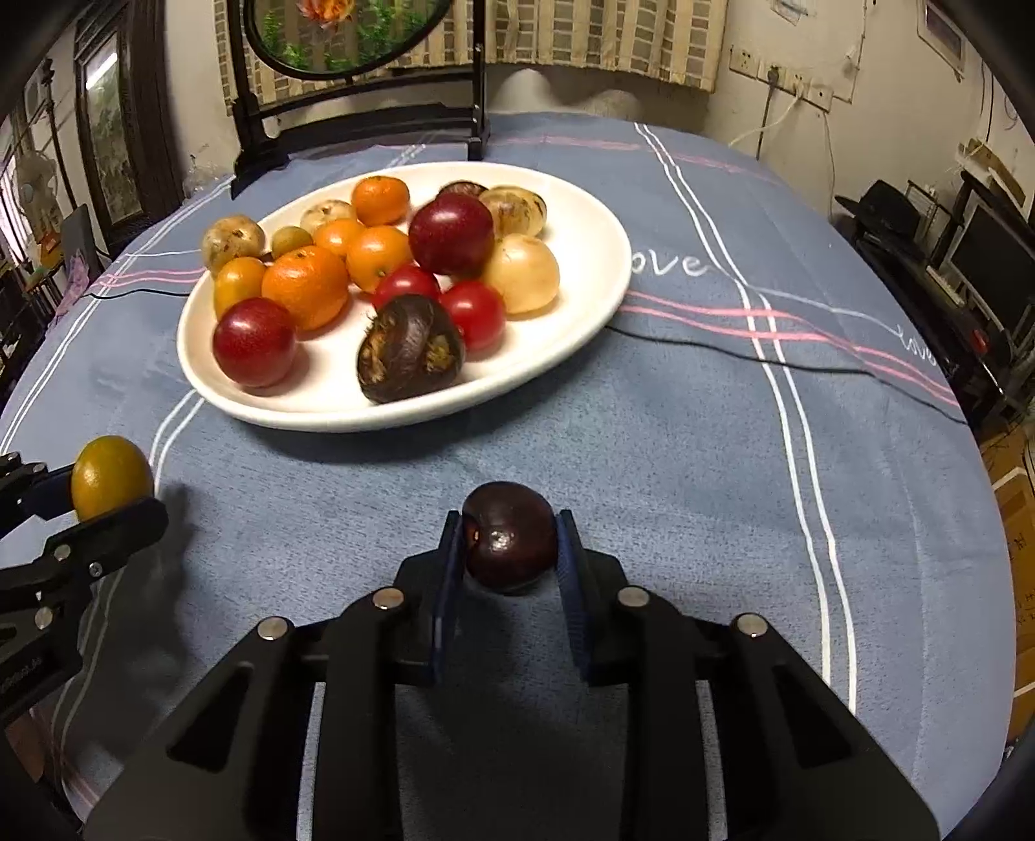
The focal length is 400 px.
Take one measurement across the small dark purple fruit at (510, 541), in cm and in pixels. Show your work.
Actual span ≈ 3.4 cm
Edge pixels: (507, 481), (513, 593)
Span in pixels = √((513 - 507)² + (593 - 481)²) = 112 px
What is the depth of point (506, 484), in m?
0.121
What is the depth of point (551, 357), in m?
0.134
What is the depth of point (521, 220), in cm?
20.9
